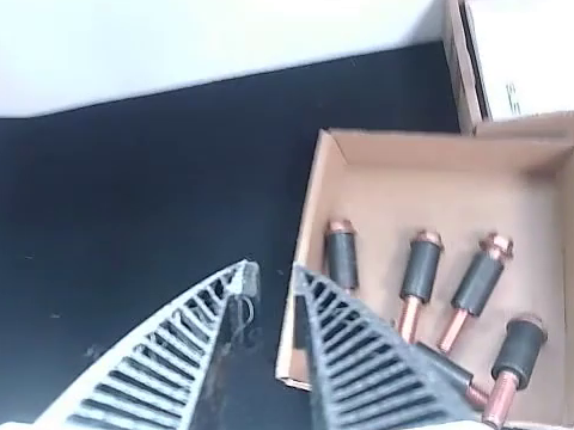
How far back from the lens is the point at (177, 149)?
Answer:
0.423m
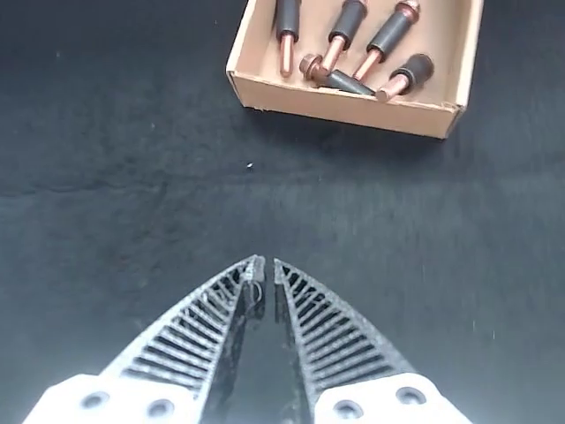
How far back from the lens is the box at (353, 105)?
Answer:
0.268m
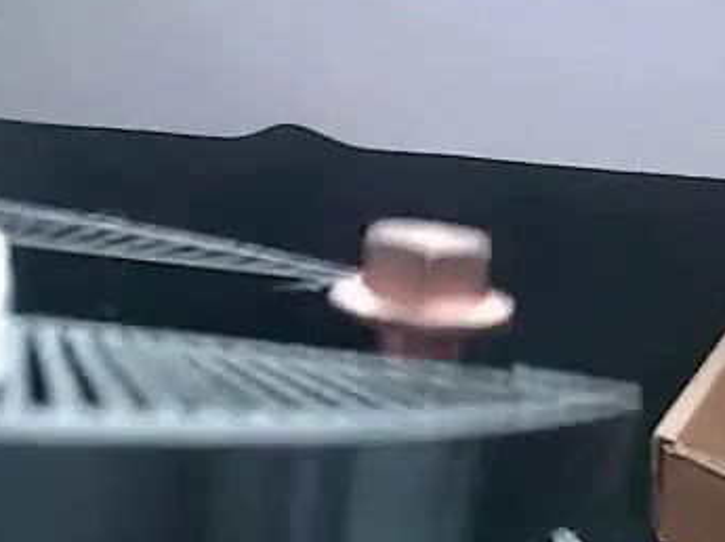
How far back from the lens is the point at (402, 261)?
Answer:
0.102m
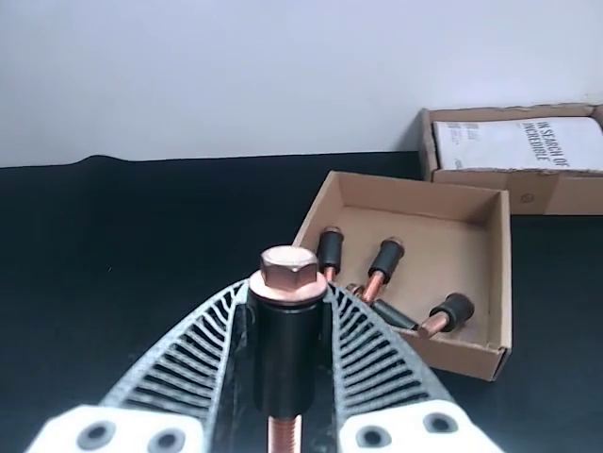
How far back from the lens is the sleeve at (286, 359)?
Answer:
0.123m
